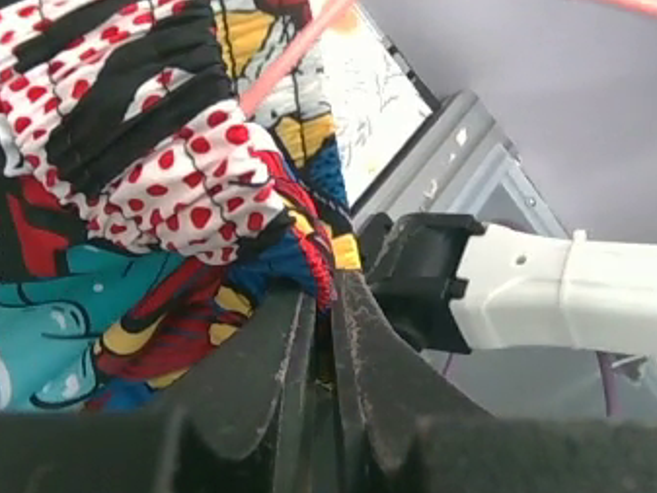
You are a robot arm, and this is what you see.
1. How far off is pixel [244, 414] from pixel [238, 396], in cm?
Approx. 0.6 centimeters
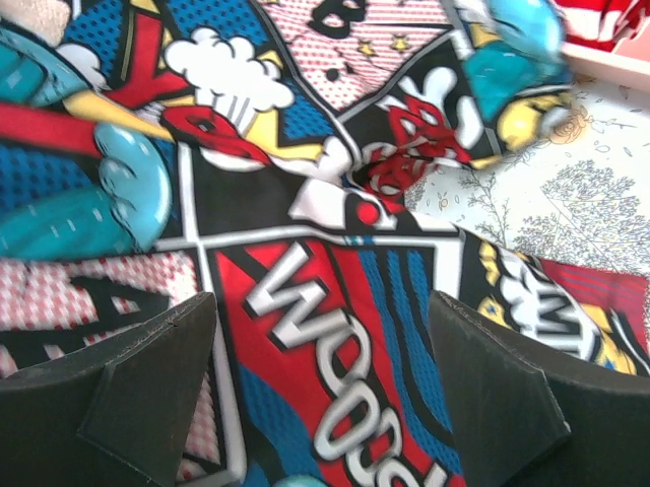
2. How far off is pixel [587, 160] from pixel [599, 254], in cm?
Approx. 6.6 centimeters
